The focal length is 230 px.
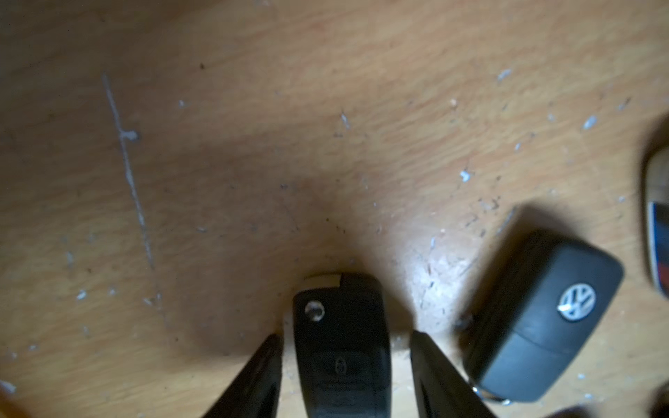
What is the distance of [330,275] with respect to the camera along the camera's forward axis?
8.6cm

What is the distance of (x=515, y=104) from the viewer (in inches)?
3.05

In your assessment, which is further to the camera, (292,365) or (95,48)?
(292,365)

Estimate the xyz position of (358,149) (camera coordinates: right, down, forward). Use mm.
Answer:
(5, -19, 78)

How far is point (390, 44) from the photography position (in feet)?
0.235

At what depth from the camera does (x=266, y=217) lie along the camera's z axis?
0.266ft

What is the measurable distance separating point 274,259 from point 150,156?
50mm

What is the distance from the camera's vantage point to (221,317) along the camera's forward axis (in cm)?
8.8

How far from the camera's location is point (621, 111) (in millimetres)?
80

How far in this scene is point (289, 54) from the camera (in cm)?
7.1

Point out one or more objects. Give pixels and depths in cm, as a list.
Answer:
- black flip car key [341,347]: 7.4 cm

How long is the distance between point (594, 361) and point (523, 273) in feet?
0.218

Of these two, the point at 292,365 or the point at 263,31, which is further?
the point at 292,365

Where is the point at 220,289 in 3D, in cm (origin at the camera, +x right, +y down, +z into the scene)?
(-4.5, 2.7, 8.6)

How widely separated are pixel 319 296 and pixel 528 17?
4.08 inches

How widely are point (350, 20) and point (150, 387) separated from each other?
14.6 cm

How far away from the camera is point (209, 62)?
0.070 metres
